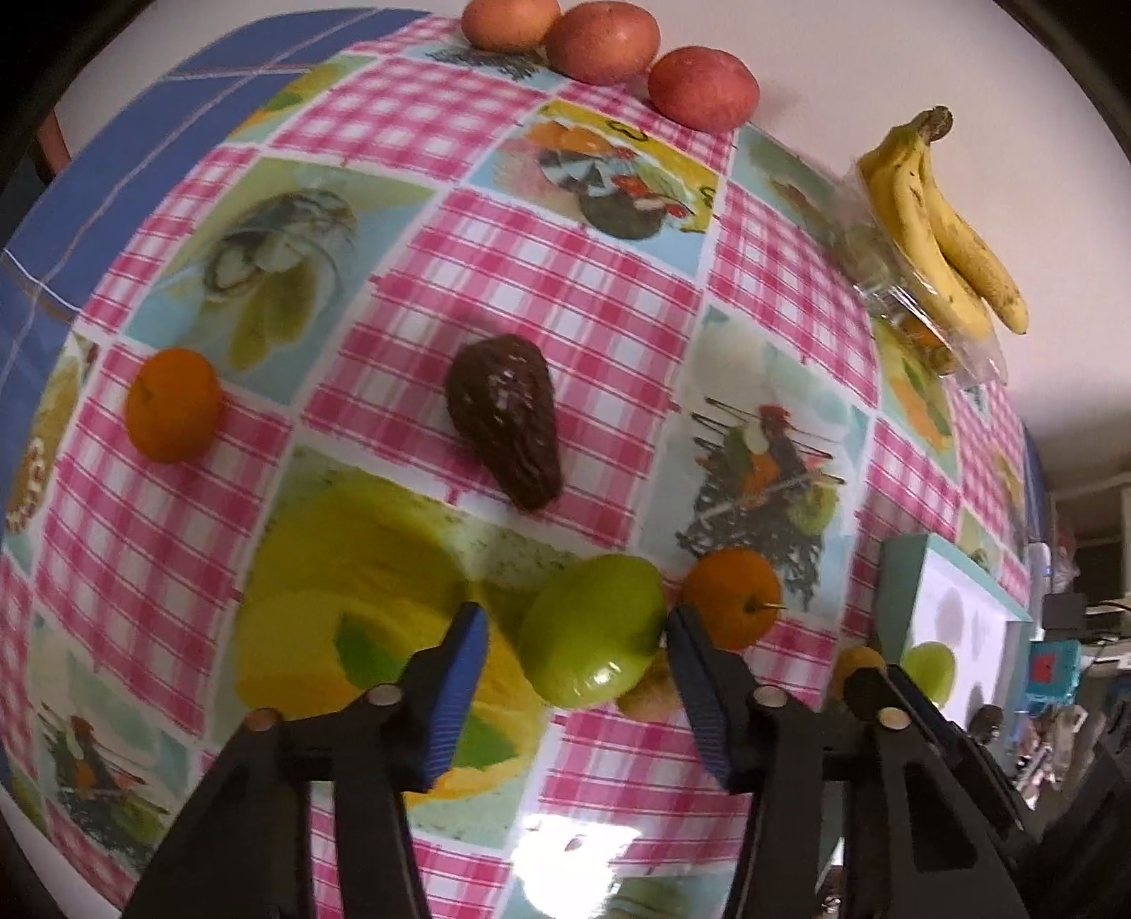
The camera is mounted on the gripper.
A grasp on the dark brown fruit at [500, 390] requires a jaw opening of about 1.1 inches.
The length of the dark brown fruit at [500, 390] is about 1.9 inches.
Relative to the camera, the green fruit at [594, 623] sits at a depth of 4.3 inches.
